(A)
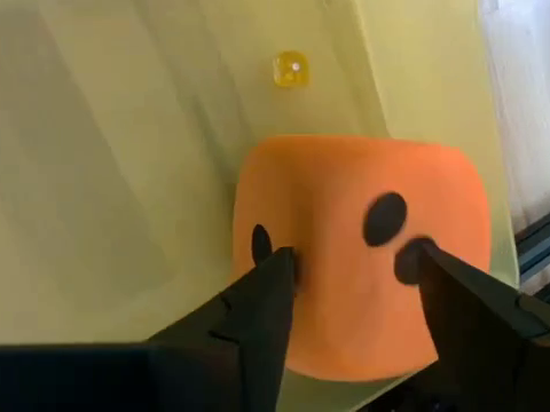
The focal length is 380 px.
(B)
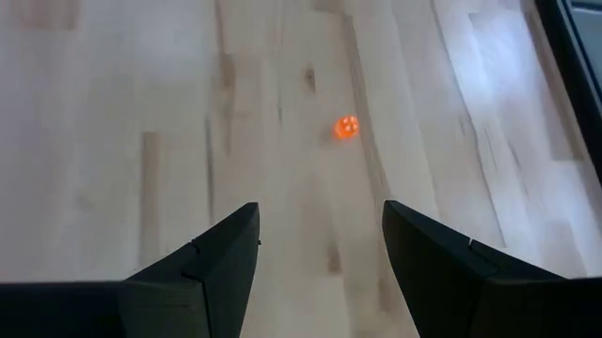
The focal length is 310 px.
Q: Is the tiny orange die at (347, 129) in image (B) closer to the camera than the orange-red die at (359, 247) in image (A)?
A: no
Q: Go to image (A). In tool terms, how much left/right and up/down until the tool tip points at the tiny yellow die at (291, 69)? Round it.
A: 3 centimetres left; 5 centimetres up
